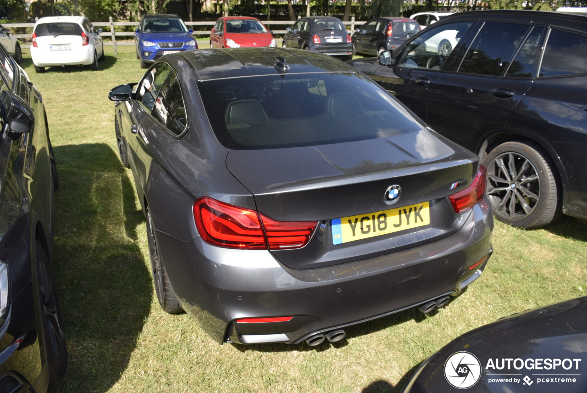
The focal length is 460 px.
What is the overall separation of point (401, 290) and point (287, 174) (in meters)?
0.81

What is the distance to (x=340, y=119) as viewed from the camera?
2717 mm

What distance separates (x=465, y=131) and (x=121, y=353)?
11.5 ft

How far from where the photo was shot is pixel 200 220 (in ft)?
6.86

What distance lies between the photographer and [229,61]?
10.4 ft

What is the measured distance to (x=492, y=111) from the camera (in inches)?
160

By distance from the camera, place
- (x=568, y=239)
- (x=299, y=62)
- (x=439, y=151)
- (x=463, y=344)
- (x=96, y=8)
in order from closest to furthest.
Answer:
(x=463, y=344), (x=439, y=151), (x=299, y=62), (x=568, y=239), (x=96, y=8)

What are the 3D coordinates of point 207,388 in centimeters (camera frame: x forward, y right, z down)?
(237, -45, 100)

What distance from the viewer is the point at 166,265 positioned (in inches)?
97.0

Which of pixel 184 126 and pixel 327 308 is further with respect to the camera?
pixel 184 126

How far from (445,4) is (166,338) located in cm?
5069

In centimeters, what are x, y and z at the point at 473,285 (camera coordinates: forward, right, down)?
(326, 129, 64)

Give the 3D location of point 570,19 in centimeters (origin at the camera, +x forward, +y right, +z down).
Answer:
(383, 234, -149)

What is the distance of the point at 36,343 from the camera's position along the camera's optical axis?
1.92 m

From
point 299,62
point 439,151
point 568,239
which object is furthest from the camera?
point 568,239

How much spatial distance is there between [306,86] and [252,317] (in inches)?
61.1

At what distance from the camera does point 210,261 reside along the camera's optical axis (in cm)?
205

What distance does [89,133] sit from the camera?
23.2 ft

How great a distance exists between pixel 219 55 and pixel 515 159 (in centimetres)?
271

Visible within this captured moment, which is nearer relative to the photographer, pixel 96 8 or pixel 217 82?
pixel 217 82

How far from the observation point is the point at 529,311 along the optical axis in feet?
6.53

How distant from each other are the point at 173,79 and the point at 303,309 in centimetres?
191

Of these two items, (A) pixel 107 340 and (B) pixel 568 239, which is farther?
(B) pixel 568 239
